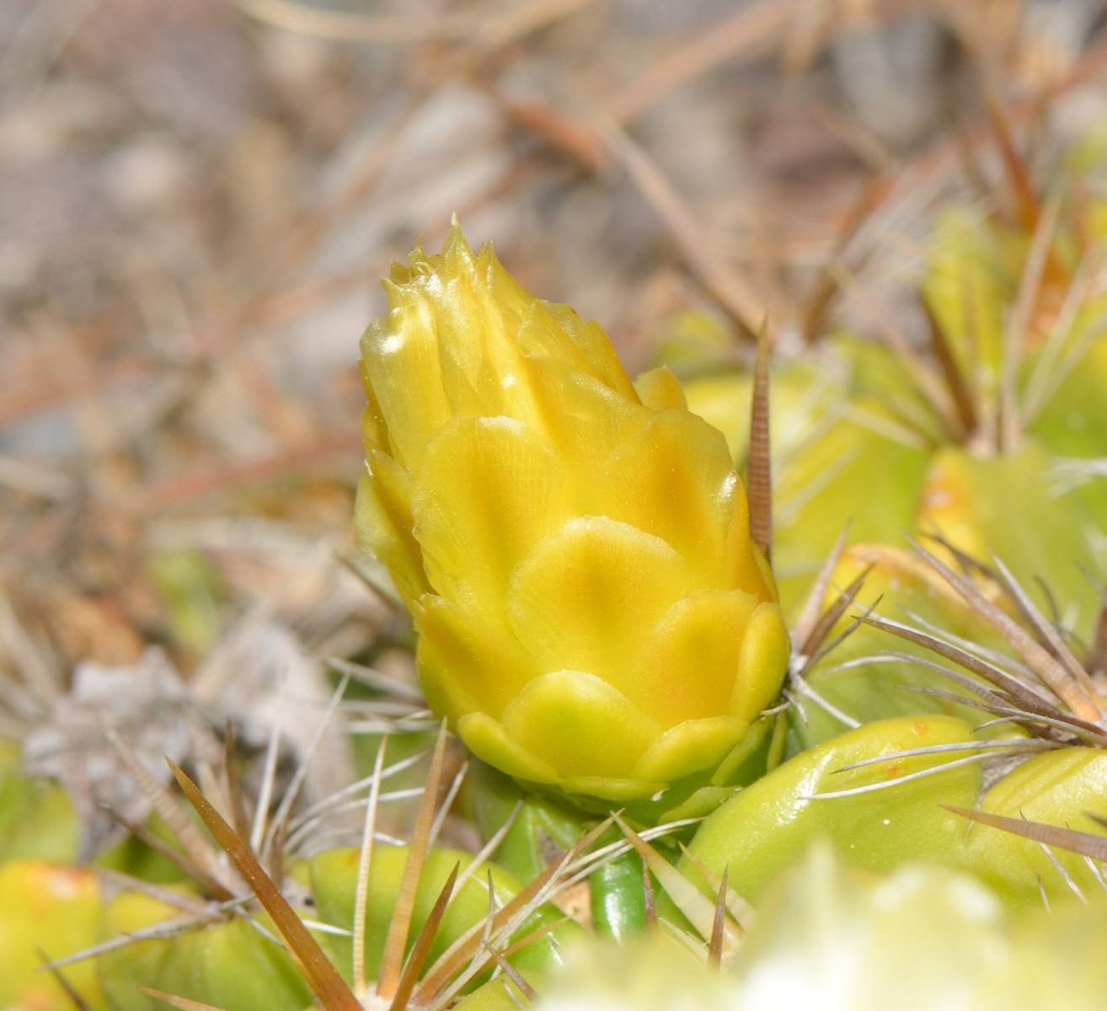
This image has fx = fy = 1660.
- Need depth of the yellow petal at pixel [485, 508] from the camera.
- 10.0 cm
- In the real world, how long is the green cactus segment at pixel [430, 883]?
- 1.8 cm
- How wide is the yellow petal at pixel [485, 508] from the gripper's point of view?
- 0.9 cm
